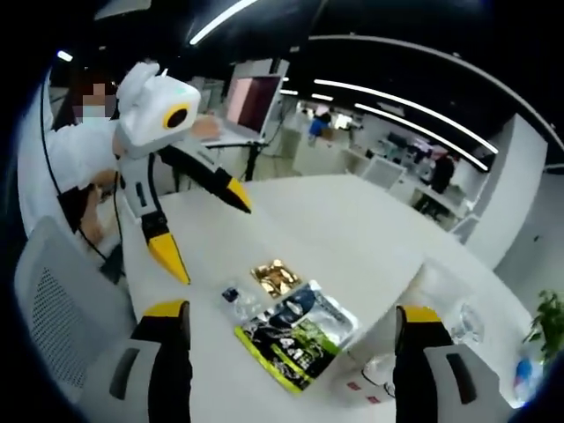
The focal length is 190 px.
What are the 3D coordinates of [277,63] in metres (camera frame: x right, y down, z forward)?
(-0.067, -0.636, 0.556)

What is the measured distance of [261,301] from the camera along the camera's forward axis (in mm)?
256

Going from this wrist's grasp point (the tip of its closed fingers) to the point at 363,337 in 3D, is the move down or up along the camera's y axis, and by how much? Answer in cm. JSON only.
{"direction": "down", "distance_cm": 7.7}

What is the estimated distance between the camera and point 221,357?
0.548 ft

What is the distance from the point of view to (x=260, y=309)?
0.244 metres

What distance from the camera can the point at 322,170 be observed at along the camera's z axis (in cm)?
265.3

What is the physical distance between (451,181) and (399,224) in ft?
11.397

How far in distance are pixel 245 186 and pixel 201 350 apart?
485 mm

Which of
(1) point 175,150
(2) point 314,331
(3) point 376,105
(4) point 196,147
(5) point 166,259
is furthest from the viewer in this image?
(3) point 376,105

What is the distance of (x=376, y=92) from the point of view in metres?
3.325

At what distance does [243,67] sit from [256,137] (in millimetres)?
4224

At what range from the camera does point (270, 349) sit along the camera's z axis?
19.3cm

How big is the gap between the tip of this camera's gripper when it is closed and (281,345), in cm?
13.3

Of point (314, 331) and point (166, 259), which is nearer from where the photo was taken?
point (166, 259)

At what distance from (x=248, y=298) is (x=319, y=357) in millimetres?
134

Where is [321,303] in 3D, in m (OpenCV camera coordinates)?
(0.044, 0.135, 0.275)

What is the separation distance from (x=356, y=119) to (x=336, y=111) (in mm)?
590

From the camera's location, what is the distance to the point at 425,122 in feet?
10.251

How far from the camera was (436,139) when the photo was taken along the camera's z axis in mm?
3070

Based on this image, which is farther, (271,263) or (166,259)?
(271,263)

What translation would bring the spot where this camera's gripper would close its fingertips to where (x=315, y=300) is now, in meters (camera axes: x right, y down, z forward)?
(0.024, 0.075, 0.149)

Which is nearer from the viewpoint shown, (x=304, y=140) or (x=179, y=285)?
(x=179, y=285)

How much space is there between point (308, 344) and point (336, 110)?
5.278 metres

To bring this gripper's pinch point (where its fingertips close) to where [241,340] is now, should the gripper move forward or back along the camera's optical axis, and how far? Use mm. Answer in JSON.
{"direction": "forward", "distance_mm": 66}

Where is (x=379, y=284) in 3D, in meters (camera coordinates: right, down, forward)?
(0.181, 0.136, 0.347)

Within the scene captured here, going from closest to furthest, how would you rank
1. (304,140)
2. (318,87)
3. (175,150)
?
1. (175,150)
2. (304,140)
3. (318,87)

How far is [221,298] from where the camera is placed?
0.789 feet
